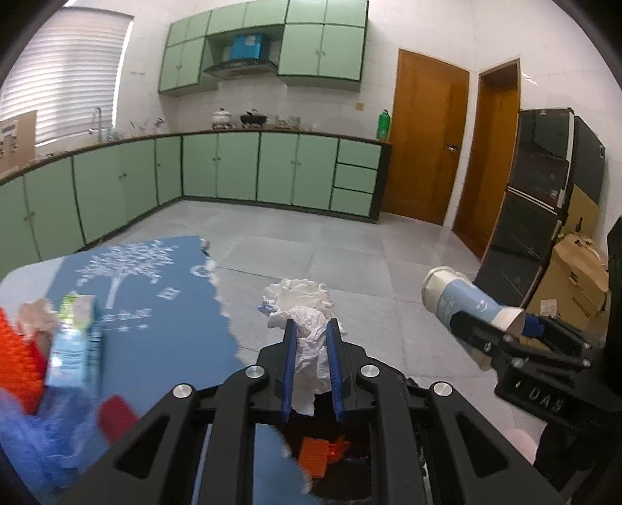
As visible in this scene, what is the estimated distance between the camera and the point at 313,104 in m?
2.114

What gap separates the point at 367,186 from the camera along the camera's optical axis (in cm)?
198.2

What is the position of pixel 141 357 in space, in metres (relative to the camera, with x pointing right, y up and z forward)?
(-0.176, -0.097, 0.186)

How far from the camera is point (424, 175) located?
2285 millimetres

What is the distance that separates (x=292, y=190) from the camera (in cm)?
211.2

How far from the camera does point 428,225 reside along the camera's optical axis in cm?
239.4

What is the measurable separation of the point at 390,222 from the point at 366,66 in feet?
5.709

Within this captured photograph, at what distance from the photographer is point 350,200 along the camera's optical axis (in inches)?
81.57

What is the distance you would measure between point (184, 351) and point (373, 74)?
9.072 feet

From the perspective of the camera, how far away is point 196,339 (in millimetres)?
225

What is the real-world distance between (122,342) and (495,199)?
267.5 centimetres

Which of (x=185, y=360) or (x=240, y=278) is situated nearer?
(x=185, y=360)

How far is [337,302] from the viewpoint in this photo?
1.101 metres

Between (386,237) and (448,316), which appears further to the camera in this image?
(386,237)

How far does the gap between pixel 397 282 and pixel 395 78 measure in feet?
7.121

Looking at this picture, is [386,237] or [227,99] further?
[227,99]

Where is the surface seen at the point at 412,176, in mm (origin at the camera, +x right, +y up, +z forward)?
(1113, 961, 2319)

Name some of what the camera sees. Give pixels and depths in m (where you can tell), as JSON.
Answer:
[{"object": "dark appliance", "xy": [536, 194]}, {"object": "small carton", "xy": [73, 342]}, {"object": "black trash bin", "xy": [354, 447], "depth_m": 0.445}, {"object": "crumpled white tissue", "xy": [307, 310], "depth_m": 0.143}, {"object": "blue tree-print cloth", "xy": [155, 310], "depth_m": 0.247}]
